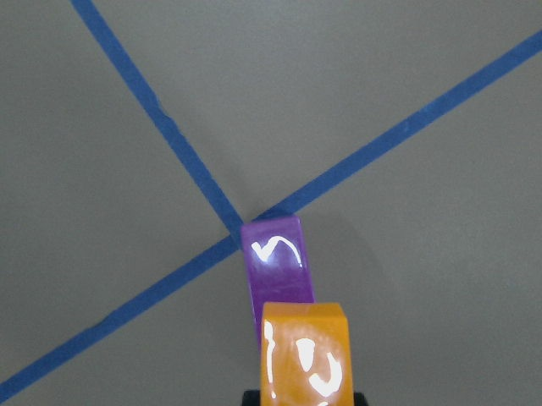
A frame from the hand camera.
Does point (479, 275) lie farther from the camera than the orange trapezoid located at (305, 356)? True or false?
true
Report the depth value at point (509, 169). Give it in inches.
8.5 inches
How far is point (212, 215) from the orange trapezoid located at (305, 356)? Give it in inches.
4.1 inches
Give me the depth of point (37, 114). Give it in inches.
8.6 inches
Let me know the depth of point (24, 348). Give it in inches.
8.8 inches
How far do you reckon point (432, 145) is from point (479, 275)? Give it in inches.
3.0 inches
